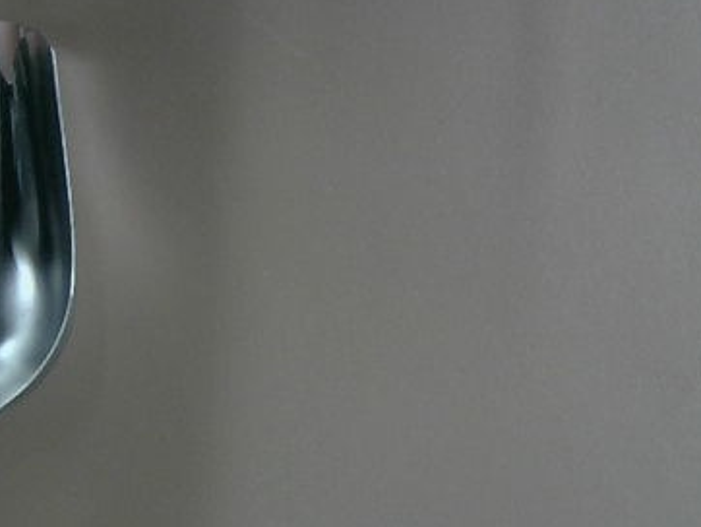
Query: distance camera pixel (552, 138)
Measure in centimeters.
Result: The camera is separated from pixel (552, 138) by 33.9 cm.
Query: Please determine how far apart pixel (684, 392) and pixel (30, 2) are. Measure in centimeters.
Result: The 3D distance between pixel (684, 392) and pixel (30, 2) comes to 29.2 cm.
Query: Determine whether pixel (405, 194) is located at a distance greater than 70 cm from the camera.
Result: no
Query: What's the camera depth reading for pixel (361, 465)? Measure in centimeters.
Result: The distance between the lens and pixel (361, 465) is 35.2 cm.
